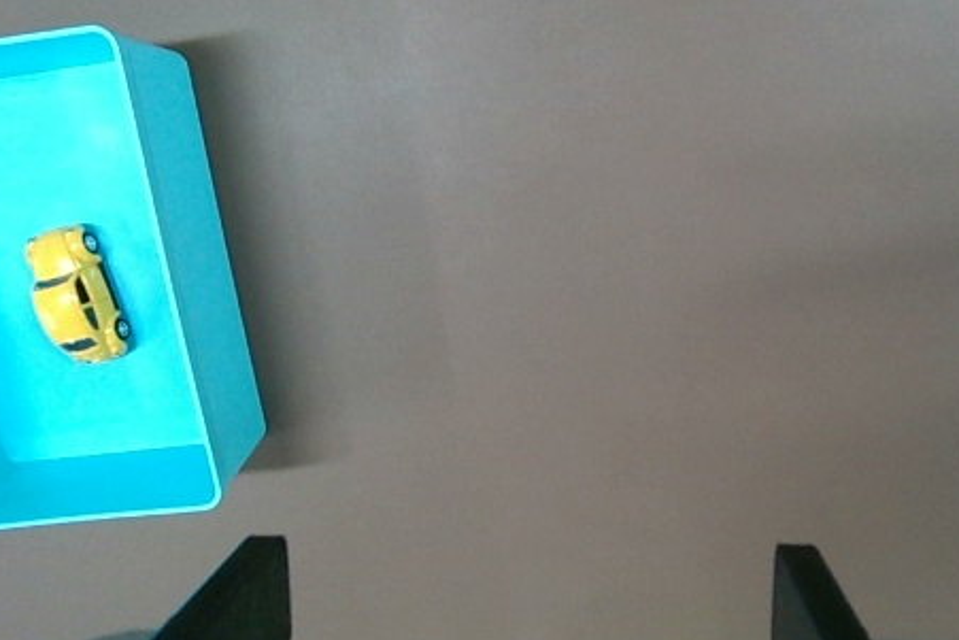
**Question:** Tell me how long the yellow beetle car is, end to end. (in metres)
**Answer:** 0.103

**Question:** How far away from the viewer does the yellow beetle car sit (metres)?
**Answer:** 0.599

